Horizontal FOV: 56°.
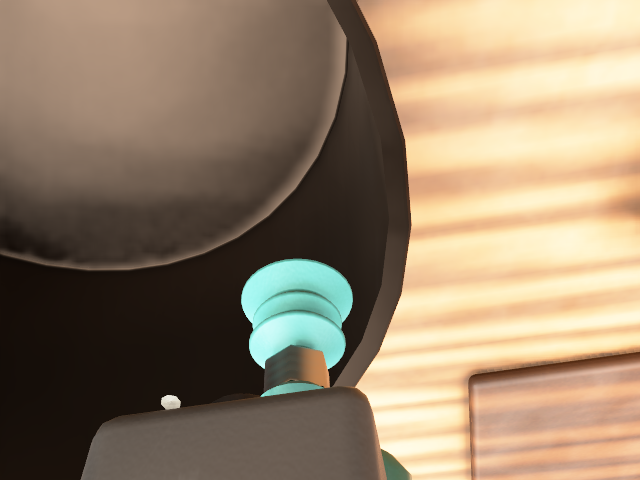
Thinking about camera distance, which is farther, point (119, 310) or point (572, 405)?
point (572, 405)

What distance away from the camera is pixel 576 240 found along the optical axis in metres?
0.337

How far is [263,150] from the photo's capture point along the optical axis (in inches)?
11.37

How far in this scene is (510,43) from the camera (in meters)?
0.263

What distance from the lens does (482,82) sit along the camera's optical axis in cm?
27.4

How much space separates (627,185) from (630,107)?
0.154 ft

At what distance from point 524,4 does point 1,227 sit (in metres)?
0.276

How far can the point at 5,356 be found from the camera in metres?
0.281

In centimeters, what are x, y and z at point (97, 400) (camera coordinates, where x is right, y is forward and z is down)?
(-9.9, 26.7, 7.1)

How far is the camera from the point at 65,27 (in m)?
0.249

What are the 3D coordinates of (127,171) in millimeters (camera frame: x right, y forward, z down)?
(-94, 294, -34)

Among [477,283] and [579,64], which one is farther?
[477,283]

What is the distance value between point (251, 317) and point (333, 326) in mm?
23

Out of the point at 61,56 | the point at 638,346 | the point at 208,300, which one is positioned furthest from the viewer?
the point at 638,346

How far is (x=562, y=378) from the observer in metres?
0.397

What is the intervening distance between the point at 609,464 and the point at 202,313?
36.2 cm

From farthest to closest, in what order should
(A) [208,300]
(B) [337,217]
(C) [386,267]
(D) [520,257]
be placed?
(D) [520,257], (A) [208,300], (B) [337,217], (C) [386,267]

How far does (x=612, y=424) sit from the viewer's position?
433mm

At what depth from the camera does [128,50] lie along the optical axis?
25.6 centimetres

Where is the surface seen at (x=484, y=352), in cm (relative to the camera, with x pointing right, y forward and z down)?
(10.9, 39.6, 7.4)

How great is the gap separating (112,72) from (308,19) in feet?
0.291

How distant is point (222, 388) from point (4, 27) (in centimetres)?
17.4

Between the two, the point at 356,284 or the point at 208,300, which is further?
the point at 208,300
